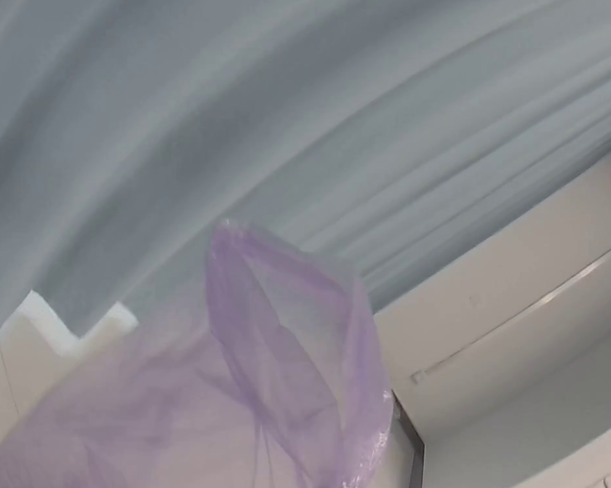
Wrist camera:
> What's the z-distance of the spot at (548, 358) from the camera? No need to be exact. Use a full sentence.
Looking through the camera, the spot at (548, 358) is about 1.88m away.
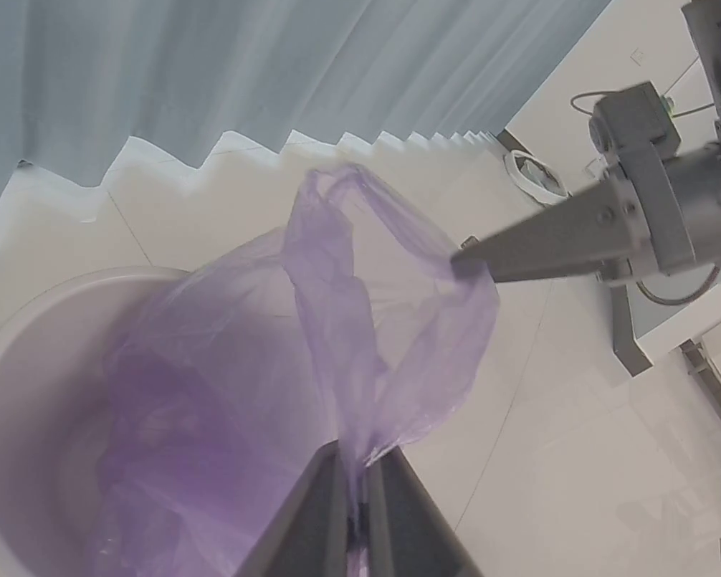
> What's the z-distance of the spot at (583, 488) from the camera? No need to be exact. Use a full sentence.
Looking through the camera, the spot at (583, 488) is about 0.72m away.
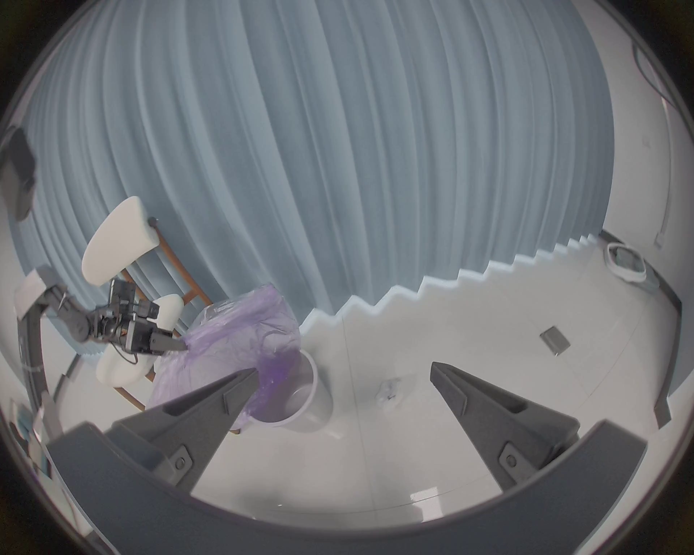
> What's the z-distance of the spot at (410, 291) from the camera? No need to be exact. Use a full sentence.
Looking through the camera, the spot at (410, 291) is about 0.85m away.
